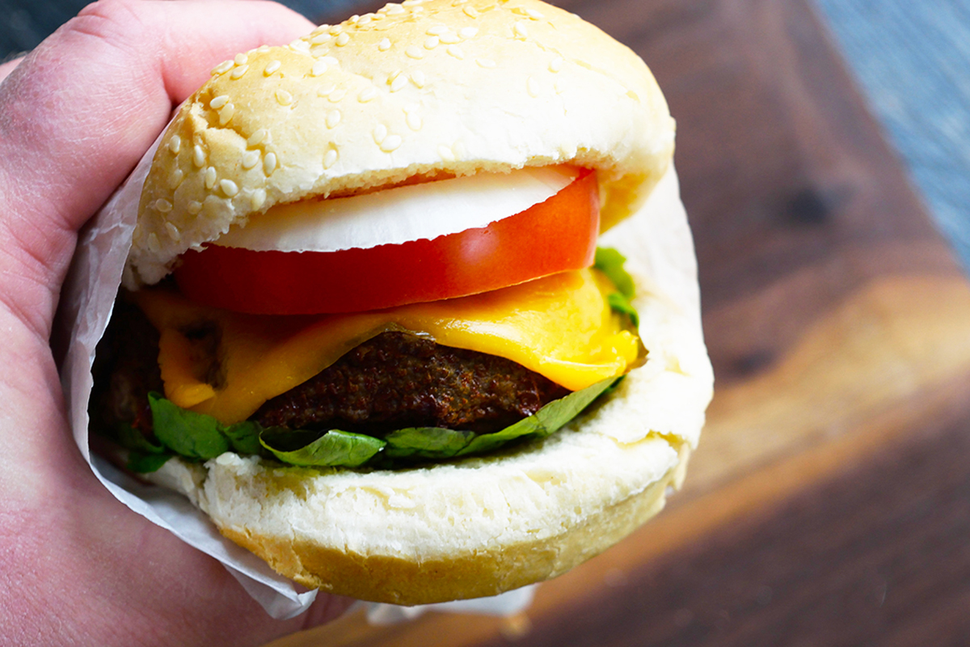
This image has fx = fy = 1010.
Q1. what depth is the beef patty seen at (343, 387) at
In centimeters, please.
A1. 17.1 cm

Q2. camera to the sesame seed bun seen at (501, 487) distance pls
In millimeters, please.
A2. 166 mm

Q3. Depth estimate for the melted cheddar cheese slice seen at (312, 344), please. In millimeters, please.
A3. 169 mm

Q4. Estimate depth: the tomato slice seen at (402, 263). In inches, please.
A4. 6.4 in

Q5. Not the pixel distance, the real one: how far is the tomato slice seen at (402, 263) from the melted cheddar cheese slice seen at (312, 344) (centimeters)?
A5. 2.2 cm

